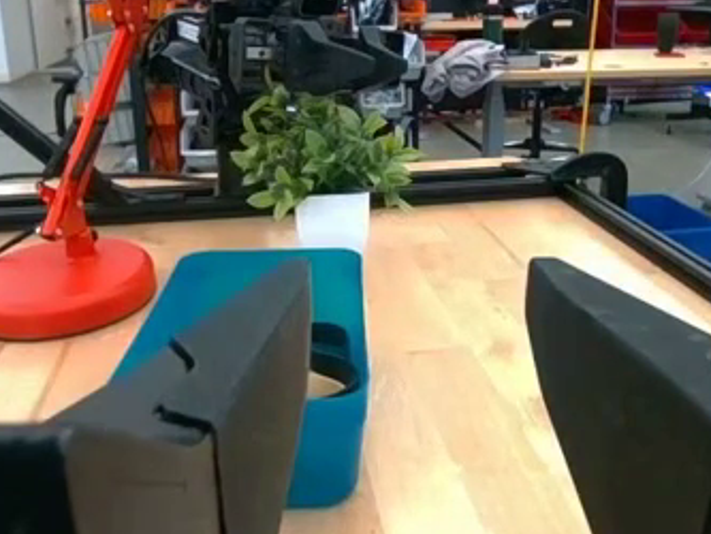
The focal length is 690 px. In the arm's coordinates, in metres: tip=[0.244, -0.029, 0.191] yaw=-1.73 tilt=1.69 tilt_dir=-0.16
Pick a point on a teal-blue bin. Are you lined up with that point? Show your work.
Teal-blue bin: at (214, 272)
Going straight down, the gripper lands: below the image
Gap right in the image ≈ -0.112 m
Gap up in the image ≈ 0.361 m
Image right, in the arm's axes = (cos(yaw), sin(yaw)) = (cos(-1.73), sin(-1.73)) = (-0.159, -0.987)
Image up, in the arm's axes = (-sin(yaw), cos(yaw)) = (0.987, -0.159)
Move = gap right · image right + gap up · image up = -0.112 · (-0.159, -0.987) + 0.361 · (0.987, -0.159) = (0.374, 0.053) m
New position = tip + move = (0.244, -0.029) + (0.374, 0.053) = (0.618, 0.024) m
Distance to move = √(0.374² + 0.053²) = 0.378 m
Lined up (within 0.02 m)? 0.378 ≥ 0.02, so no
